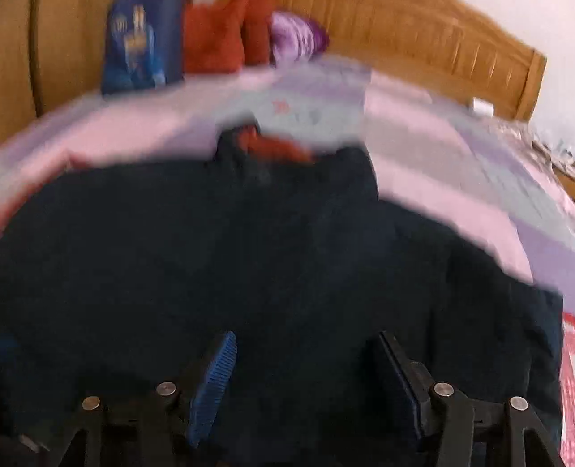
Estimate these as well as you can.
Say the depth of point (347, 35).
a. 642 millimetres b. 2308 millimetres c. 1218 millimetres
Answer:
c
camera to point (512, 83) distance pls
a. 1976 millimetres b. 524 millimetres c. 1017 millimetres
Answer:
c
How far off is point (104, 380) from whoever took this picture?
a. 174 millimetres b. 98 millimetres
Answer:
b
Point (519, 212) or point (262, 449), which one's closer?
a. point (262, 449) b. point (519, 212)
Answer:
a
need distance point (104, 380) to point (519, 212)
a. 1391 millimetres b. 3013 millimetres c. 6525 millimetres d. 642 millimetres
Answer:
d
